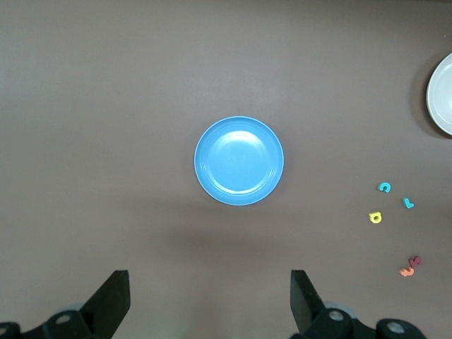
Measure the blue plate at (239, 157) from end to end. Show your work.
True span ≈ 19.6 cm
Endpoints: (239, 116), (239, 205)
Span in the image = 205 - 116 = 89 px
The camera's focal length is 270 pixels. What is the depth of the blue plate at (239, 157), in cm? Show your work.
Distance from the camera = focal length · true span / span in the image = 270 · 19.6 / 89 = 59.5 cm
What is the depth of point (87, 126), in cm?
62.0
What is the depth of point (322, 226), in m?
0.646
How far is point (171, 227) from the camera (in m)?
0.648
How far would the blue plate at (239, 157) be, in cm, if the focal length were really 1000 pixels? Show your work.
Distance from the camera = focal length · true span / span in the image = 1000 · 19.6 / 89 = 220.2 cm
